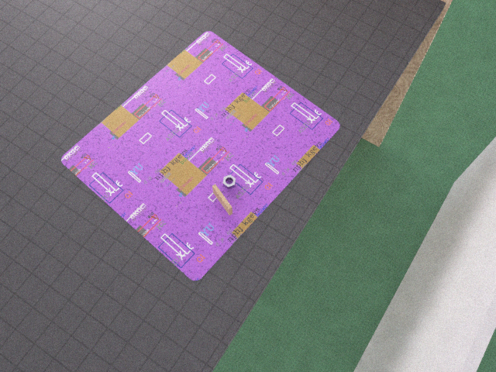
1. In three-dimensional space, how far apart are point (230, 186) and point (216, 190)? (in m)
0.04 metres
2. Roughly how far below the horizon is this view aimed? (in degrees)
66 degrees
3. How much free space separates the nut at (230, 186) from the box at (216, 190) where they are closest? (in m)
0.02 metres
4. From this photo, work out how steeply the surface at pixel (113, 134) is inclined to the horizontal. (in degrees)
0 degrees
